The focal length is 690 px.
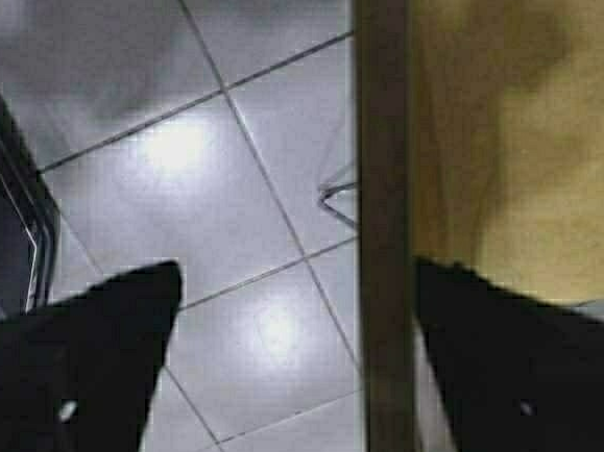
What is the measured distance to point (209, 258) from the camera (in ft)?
3.06

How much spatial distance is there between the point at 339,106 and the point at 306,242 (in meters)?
0.19

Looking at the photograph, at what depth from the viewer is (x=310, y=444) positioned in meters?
1.10

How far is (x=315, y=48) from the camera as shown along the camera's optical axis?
823mm

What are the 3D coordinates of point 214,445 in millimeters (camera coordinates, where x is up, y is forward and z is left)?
(-346, 1078, 138)

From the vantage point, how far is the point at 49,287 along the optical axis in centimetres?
93.1

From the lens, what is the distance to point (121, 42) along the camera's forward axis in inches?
31.39

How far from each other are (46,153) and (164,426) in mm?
456

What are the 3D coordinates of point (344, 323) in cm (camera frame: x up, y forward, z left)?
(-14.2, 100.2, -6.2)

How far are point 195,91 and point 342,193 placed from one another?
0.23m

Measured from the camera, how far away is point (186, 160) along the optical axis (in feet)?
2.85

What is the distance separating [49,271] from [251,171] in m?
0.30

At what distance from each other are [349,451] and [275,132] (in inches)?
21.89

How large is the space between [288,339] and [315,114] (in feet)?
1.11

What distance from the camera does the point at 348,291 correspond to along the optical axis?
3.217 feet

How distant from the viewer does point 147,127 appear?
0.84 m

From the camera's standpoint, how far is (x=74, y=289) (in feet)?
3.06

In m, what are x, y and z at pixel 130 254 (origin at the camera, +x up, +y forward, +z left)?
(-0.038, 0.917, 0.227)
